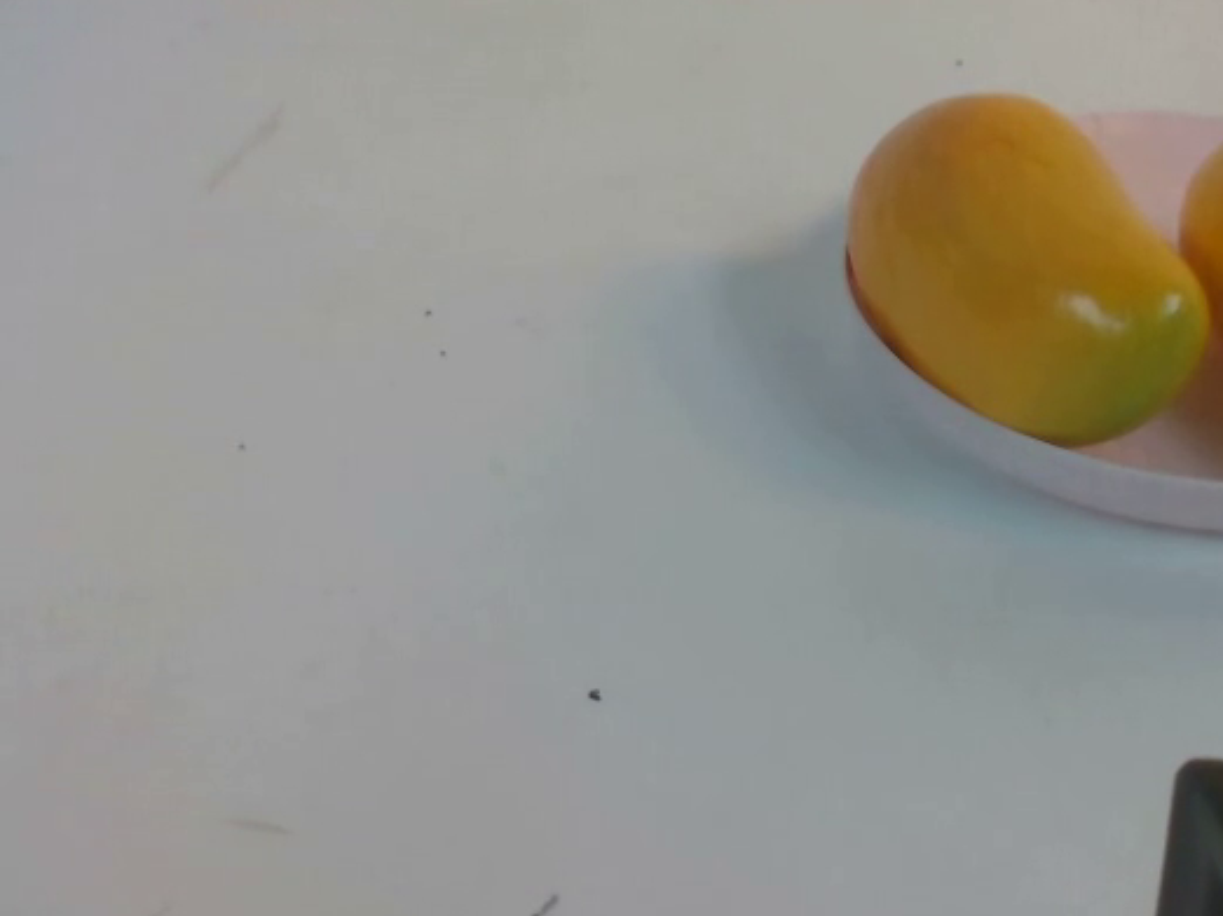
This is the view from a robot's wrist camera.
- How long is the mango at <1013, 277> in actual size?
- Approx. 0.090 metres
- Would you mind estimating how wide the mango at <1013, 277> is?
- Approx. 0.059 metres
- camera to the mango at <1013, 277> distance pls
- Approx. 0.299 metres
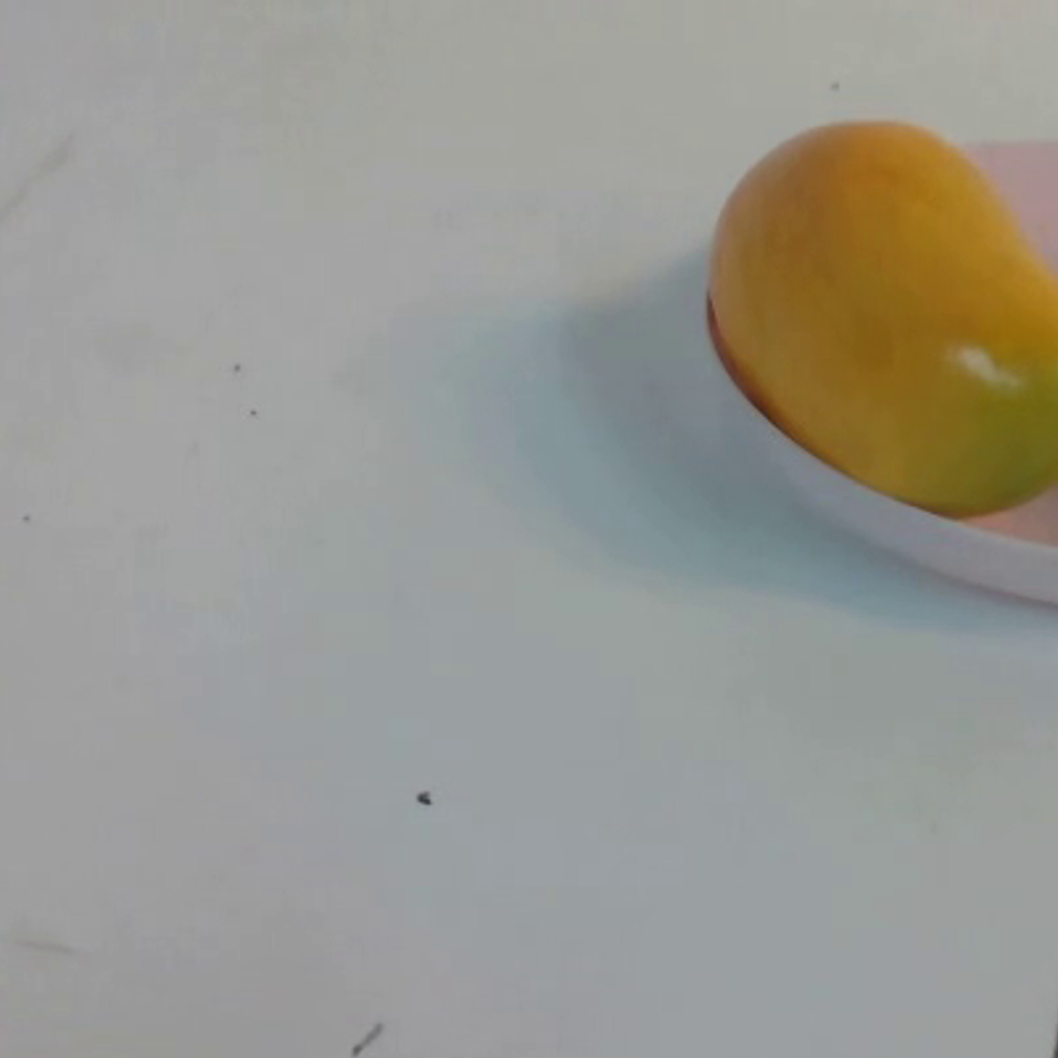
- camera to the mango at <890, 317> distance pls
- Approx. 0.300 metres
